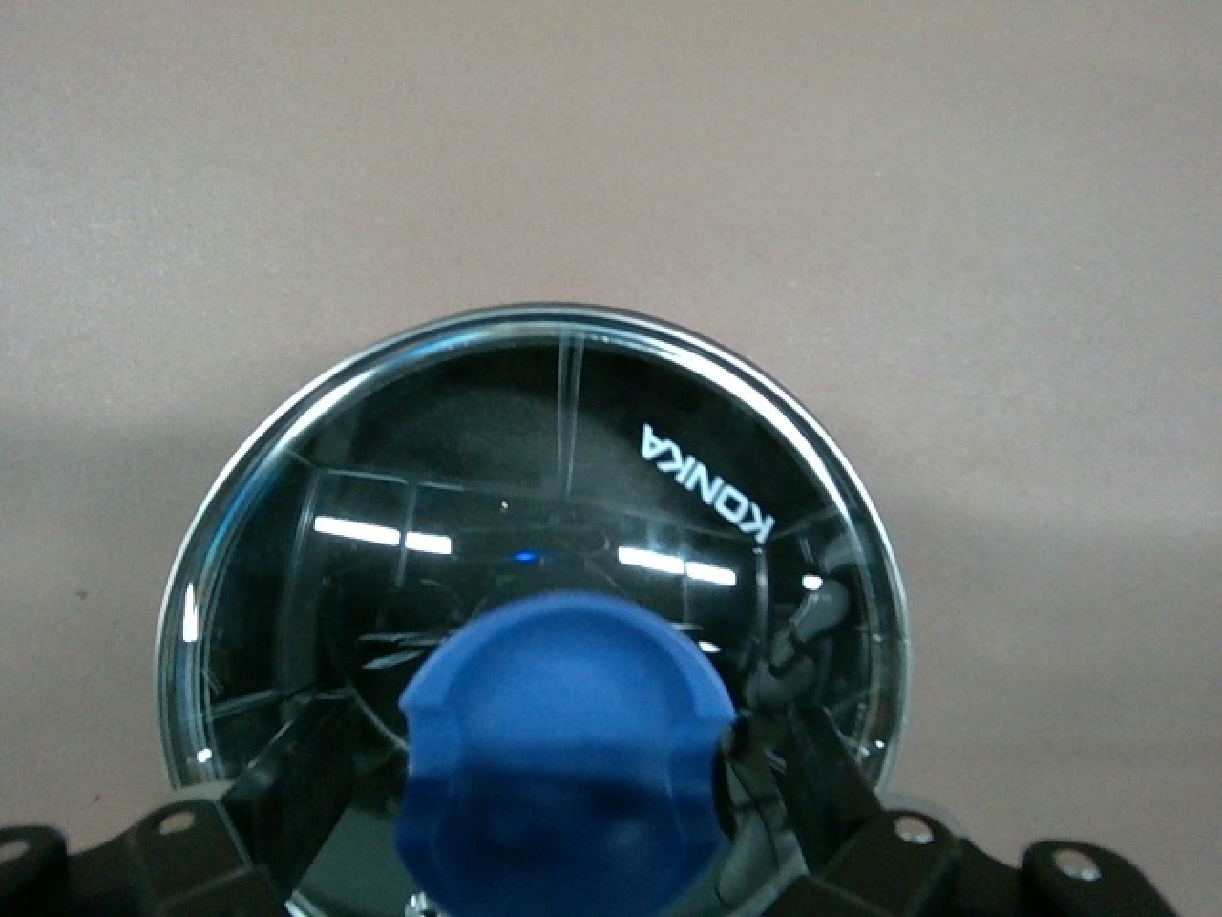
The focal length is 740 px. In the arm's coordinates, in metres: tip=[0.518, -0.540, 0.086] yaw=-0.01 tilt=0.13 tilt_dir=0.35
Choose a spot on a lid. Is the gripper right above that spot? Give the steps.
Lid: pixel (499, 457)
Going straight down, the gripper lands at: (570, 746)
Gap right in the picture ≈ -0.015 m
Gap up in the picture ≈ 0.065 m
Picture right, in the arm's axes = (cos(yaw), sin(yaw)) = (cos(-0.01), sin(-0.01)) = (1.000, -0.010)
Picture up, in the arm's axes = (-sin(yaw), cos(yaw)) = (0.010, 1.000)
Move = gap right · picture right + gap up · picture up = -0.015 · (1.000, -0.010) + 0.065 · (0.010, 1.000) = (-0.014, 0.065) m
Target = tip + move = (0.518, -0.540) + (-0.014, 0.065) = (0.504, -0.475) m
Distance to move = √((-0.014)² + 0.065²) = 0.066 m
Lined up (within 0.02 m)? 0.066 ≥ 0.02, so no
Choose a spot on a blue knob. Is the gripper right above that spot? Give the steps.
Blue knob: pixel (566, 717)
Going straight down, the gripper lands at: (570, 746)
Gap right in the picture ≈ -0.002 m
Gap up in the picture ≈ 0.020 m
Picture right, in the arm's axes = (cos(yaw), sin(yaw)) = (cos(-0.01), sin(-0.01)) = (1.000, -0.010)
Picture up, in the arm's axes = (-sin(yaw), cos(yaw)) = (0.010, 1.000)
Move = gap right · picture right + gap up · picture up = -0.002 · (1.000, -0.010) + 0.020 · (0.010, 1.000) = (-0.002, 0.020) m
Target = tip + move = (0.518, -0.540) + (-0.002, 0.020) = (0.516, -0.520) m
Distance to move = √((-0.002)² + 0.020²) = 0.02010 m
Lined up (within 0.02 m)? 0.02010 ≥ 0.02, so no
